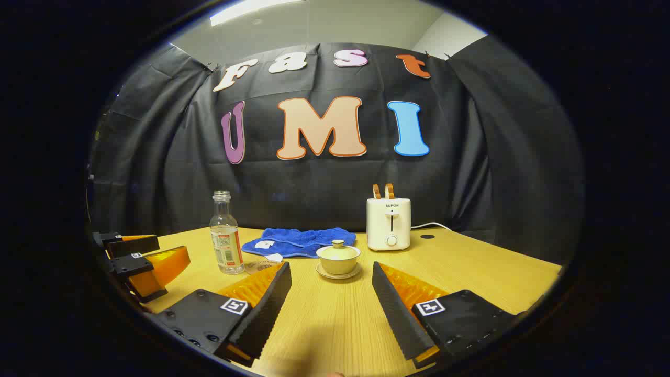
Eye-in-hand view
### Distance from the lid knob at (338,243) to the spot at pixel (242,206), in metres? A rough figure will do.
0.62 metres.

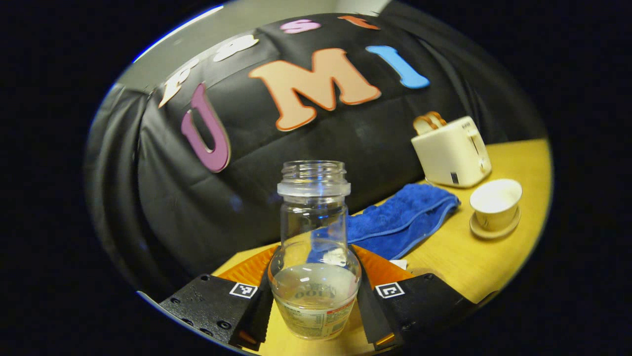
### Distance from the spot at pixel (272,278) to the spot at pixel (288,174), in metres? A rough figure will do.
0.07 metres.

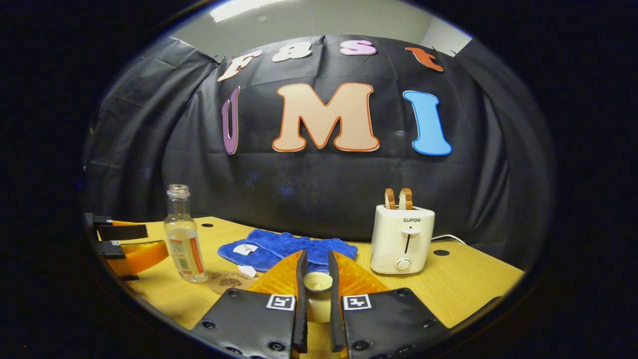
### Distance from the spot at pixel (392,236) to the cream teacup lid at (317,284), in metres? A rough figure will do.
0.24 metres.

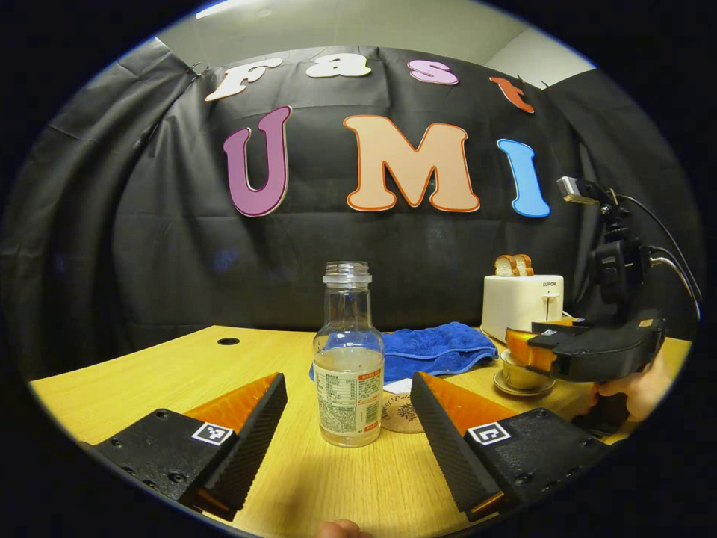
### Distance from the lidded cream teacup at (520,371) to the round coaster at (402,414), in metres? A rough figure will do.
0.15 metres.

